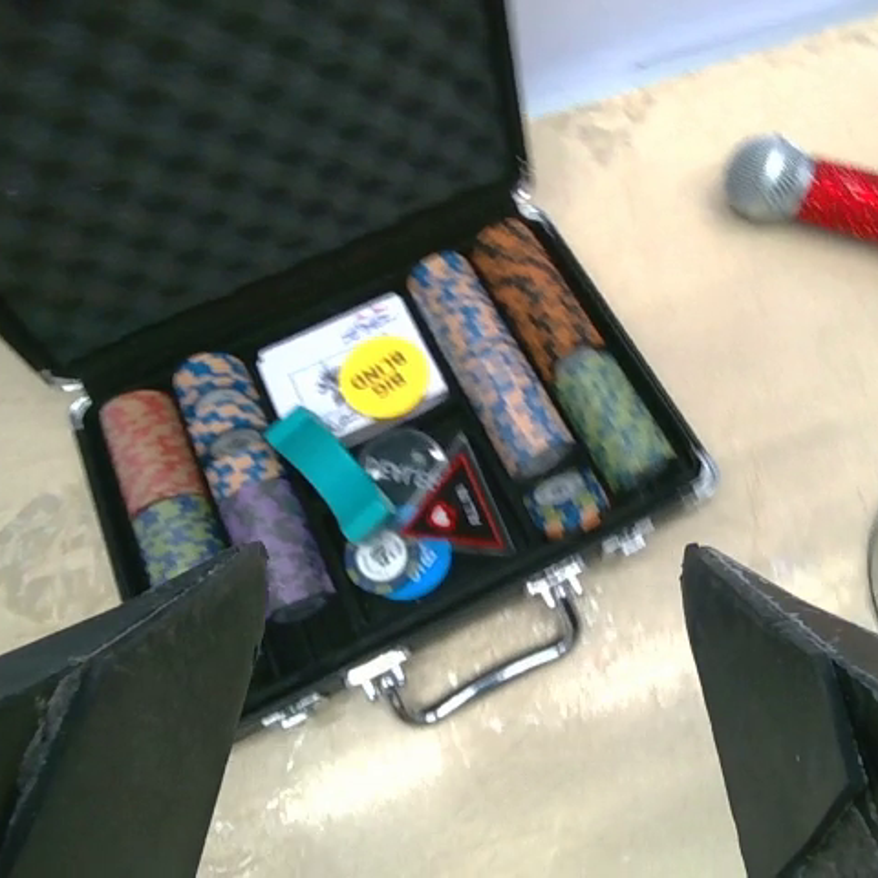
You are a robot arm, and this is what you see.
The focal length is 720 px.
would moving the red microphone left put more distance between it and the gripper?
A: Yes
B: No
B: No
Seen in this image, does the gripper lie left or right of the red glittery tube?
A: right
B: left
B: left
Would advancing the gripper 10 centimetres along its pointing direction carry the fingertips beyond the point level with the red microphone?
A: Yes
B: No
B: No
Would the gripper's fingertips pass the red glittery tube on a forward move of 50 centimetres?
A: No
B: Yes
B: Yes
